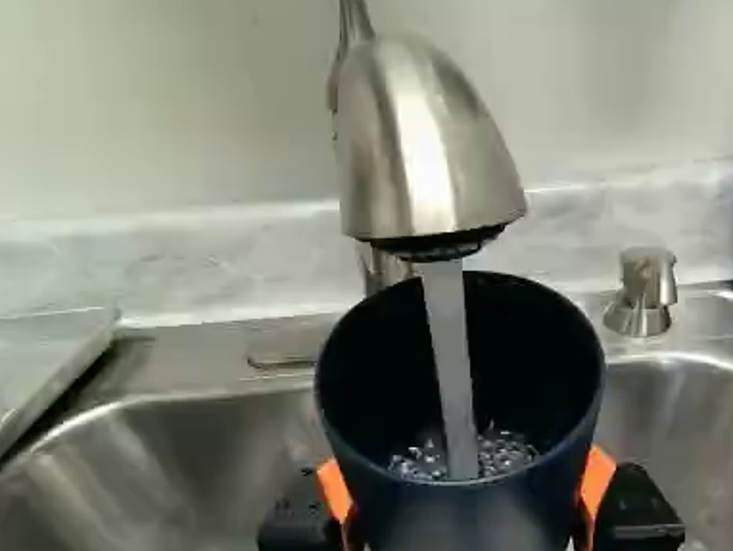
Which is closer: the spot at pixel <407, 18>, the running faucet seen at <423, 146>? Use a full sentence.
Between the spot at pixel <407, 18> and the running faucet seen at <423, 146>, the one more in the foreground is the running faucet seen at <423, 146>.
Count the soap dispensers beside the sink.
There is one soap dispenser.
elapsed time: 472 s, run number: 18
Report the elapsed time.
The elapsed time is 472 s.
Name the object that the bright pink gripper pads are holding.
The pads are orange; they hold a dark container.
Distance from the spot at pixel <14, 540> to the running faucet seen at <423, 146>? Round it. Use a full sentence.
The running faucet seen at <423, 146> and the spot at pixel <14, 540> sit about 38 cm from each other.
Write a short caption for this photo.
A gripper holds a dark container under a running faucet at a stainless steel sink.
